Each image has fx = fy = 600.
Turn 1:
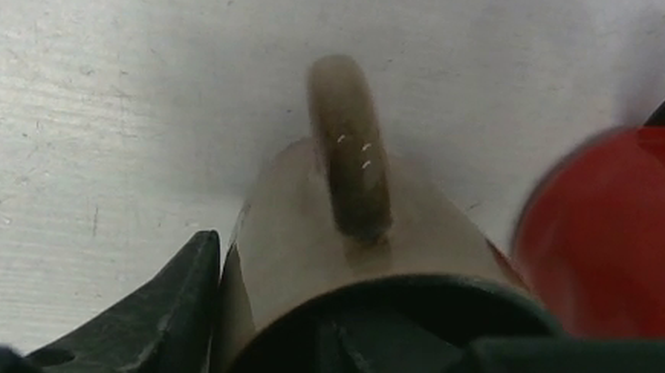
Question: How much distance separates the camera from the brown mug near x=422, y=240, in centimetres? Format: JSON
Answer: {"result_cm": 10.2}

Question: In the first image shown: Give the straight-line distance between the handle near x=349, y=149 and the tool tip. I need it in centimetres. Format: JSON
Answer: {"result_cm": 6.4}

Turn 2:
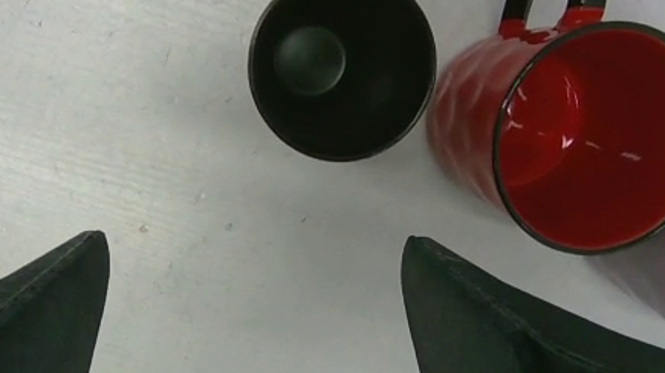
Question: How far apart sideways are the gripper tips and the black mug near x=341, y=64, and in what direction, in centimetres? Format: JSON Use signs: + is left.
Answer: {"left_cm": -3.9}

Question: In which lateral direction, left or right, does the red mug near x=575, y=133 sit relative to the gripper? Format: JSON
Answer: {"result": "right"}

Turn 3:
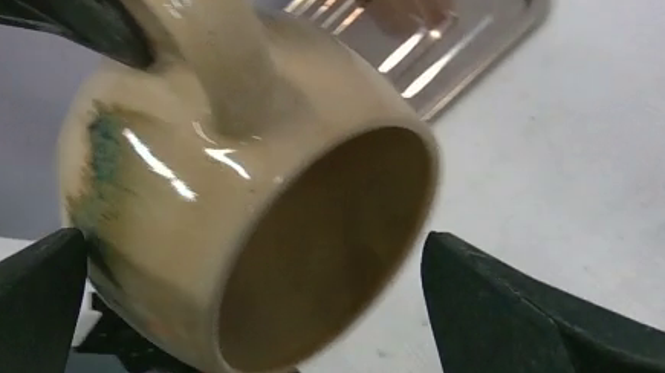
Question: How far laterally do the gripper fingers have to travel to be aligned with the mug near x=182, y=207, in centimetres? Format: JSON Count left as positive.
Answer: {"left_cm": 1.6}

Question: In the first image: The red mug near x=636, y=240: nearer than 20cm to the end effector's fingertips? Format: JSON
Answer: {"result": true}

